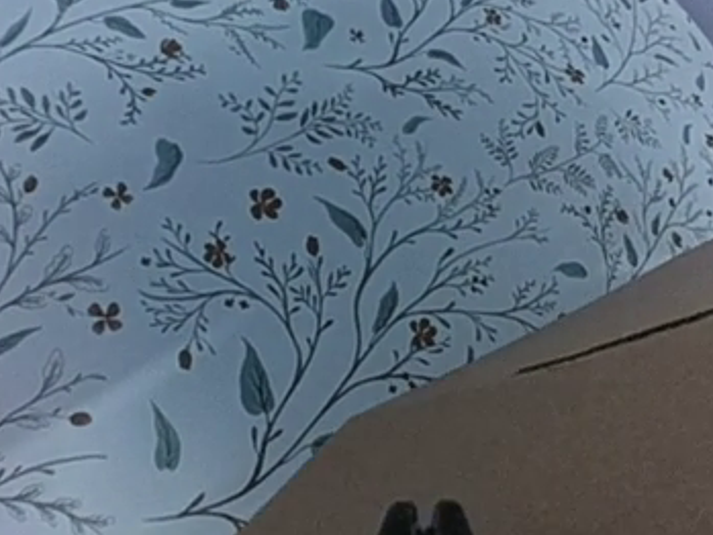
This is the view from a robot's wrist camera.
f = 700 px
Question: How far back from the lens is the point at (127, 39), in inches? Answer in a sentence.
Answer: From the viewpoint of this photo, the point at (127, 39) is 12.5 inches away.

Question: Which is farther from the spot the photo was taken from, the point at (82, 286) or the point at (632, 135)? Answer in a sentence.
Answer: Checking the point at (82, 286) against the point at (632, 135), the farther from the camera turns out to be the point at (632, 135).

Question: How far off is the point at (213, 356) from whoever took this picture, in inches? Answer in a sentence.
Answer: Measured from the camera, the point at (213, 356) is 11.1 inches away.

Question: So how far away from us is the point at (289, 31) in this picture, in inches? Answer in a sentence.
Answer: The distance between the lens and the point at (289, 31) is 14.5 inches.

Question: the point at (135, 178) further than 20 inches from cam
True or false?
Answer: false

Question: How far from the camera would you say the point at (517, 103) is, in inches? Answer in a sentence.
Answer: The point at (517, 103) is at a depth of 17.1 inches.

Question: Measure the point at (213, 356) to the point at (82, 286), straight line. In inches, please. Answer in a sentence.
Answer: distance from the point at (213, 356) to the point at (82, 286) is roughly 2.4 inches

